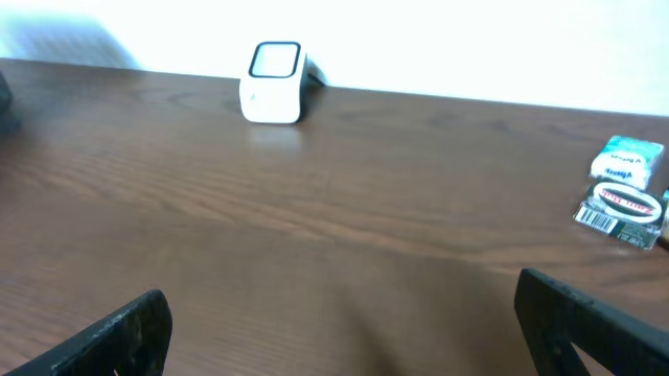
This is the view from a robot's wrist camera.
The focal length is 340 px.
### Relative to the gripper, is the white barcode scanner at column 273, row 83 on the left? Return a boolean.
True

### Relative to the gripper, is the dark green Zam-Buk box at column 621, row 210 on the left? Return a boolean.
False

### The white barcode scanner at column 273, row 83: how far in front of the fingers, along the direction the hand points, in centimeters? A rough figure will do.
41 centimeters.

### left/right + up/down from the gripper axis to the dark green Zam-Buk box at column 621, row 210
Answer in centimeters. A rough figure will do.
28 centimeters right, 9 centimeters down.

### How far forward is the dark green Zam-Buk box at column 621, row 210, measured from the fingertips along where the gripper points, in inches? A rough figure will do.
9 inches.

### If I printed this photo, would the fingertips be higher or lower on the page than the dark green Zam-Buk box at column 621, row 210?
Lower.

